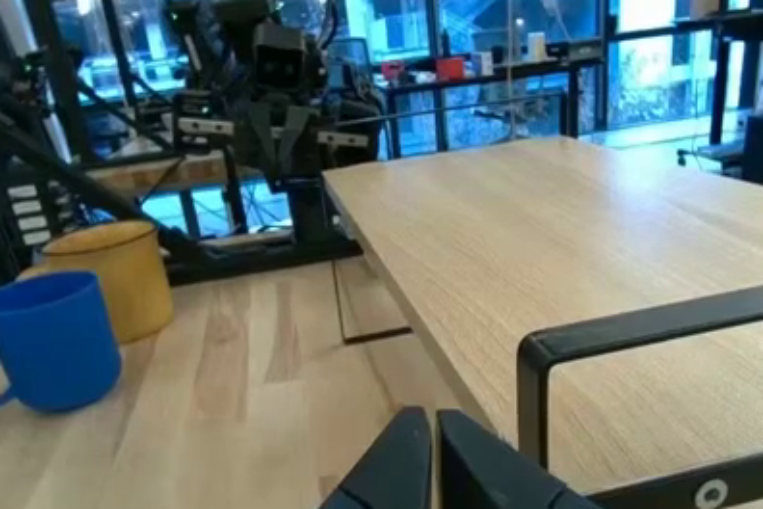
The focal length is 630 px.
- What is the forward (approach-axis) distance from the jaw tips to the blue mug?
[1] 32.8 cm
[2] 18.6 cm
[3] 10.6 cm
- [1] 32.8 cm
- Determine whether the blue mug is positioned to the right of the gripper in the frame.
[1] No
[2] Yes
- [1] No
